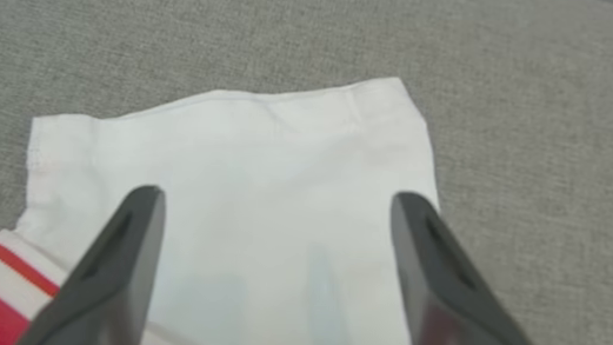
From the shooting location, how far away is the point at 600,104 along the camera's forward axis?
0.22 metres

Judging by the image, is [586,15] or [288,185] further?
[586,15]

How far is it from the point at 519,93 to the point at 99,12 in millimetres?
163

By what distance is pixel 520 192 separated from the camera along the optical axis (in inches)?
7.96

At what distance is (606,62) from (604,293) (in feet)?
0.32

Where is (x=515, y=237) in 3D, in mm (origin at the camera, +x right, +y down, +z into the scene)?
(70, 22, 195)

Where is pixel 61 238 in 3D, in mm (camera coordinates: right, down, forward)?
(-77, 21, 177)

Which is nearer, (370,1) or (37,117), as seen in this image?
(37,117)

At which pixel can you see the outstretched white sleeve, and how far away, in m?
(239, 132), 0.197 m

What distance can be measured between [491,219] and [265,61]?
9.7 cm

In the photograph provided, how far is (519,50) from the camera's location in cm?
23.2

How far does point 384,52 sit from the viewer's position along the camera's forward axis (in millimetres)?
222

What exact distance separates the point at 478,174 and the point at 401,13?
7.5 centimetres

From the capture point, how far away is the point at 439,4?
0.786ft

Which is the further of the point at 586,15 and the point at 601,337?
the point at 586,15

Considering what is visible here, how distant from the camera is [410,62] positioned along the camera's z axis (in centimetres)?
22.1

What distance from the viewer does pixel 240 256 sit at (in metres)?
0.18

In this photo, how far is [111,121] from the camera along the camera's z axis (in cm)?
19.4
